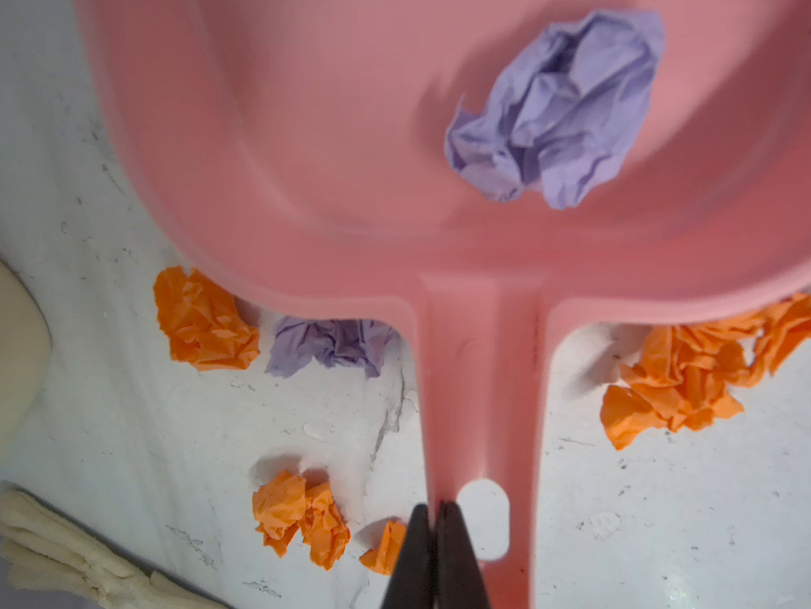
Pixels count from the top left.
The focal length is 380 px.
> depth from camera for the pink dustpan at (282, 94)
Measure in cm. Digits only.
9.2
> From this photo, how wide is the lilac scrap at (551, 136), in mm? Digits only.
28
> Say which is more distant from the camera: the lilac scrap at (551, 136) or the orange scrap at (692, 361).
orange scrap
